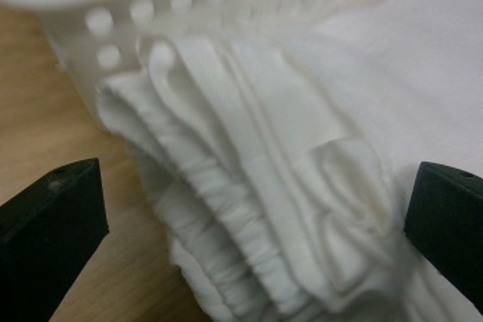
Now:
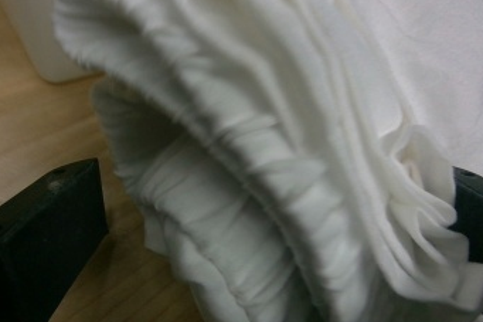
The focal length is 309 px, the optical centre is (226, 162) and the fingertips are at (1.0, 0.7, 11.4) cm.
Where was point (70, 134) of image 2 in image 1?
[118, 170]
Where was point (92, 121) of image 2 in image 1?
[130, 161]
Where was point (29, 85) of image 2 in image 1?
[91, 135]
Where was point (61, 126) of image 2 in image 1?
[112, 164]
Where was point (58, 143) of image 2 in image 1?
[110, 177]
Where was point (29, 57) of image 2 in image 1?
[89, 114]
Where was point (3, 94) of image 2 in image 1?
[75, 143]
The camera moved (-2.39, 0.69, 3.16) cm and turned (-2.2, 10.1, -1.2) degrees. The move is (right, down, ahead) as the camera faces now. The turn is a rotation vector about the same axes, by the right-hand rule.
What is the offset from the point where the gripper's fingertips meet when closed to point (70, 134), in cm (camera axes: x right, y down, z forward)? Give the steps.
Same point in image 1: (118, 170)
Lens distortion: small, but the parallax is too slight for a reliable depth
Depth by eye: about 10.9 cm
Right of the camera = (x - centre x) * depth / focal length = (70 - 226) * 10.9 / 309 = -5.5 cm
Down from the camera = (y - centre y) * depth / focal length = (134 - 162) * 10.9 / 309 = -1.0 cm
From the fingertips = (right, down, depth) - fingertips = (-5.5, -1.0, 10.9) - (1.0, 0.7, 11.4) = (-6.5, -1.7, -0.5) cm
Would closing now pinch that exact spot? no
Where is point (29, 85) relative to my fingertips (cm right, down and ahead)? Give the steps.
Same point in image 1: (91, 135)
Lens distortion: small
Without the rotation = (91, 135) rotated by (2.2, -10.1, 1.2) degrees = (20, 116)
Disparity in y = 116 - 85 = 31 px
Pixels from centre = 116 - 162 = -46 px
Depth = (focal length * move down - pixels from centre * move ahead) / disparity = (309 * 0.69 - (-46) * 3.16) / 31 = (213.21 - (-145.36)) / 31 = 358.57 / 31 = 11.6 cm
Right of the camera: about -7.6 cm
Down from the camera: about -2.9 cm
From the fingertips = (right, down, depth) - fingertips = (-7.6, -2.9, 11.6) - (1.0, 0.7, 11.4) = (-8.6, -3.6, 0.2) cm
Would closing now pinch that exact spot? no
